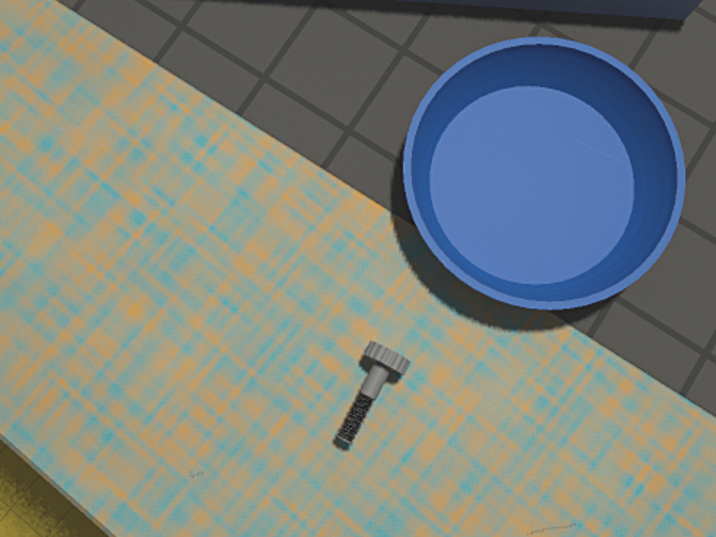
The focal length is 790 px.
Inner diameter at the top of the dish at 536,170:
83 mm
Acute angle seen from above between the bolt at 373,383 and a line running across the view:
62 deg
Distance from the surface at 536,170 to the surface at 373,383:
90 mm
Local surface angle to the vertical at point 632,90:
22 deg
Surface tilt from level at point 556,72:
61 deg
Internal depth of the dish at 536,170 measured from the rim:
16 mm
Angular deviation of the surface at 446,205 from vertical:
90 deg
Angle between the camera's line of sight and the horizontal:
80 deg
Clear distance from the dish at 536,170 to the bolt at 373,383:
29 mm
